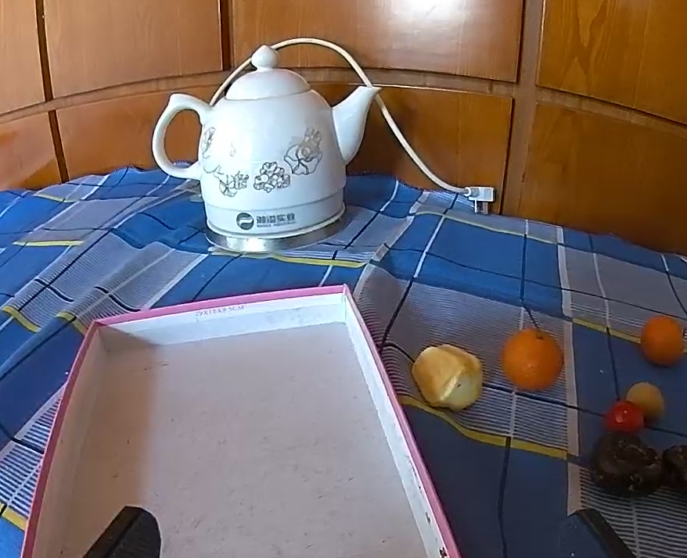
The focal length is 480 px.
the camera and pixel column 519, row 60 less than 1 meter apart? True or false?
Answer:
True.
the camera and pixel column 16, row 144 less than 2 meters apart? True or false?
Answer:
True.
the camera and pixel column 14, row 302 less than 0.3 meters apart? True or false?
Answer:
False.
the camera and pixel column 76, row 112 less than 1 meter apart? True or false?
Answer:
True.
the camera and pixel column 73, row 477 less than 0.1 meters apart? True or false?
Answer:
False.
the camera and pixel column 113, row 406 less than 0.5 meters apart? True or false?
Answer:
True.
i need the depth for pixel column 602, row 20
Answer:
0.437 meters.
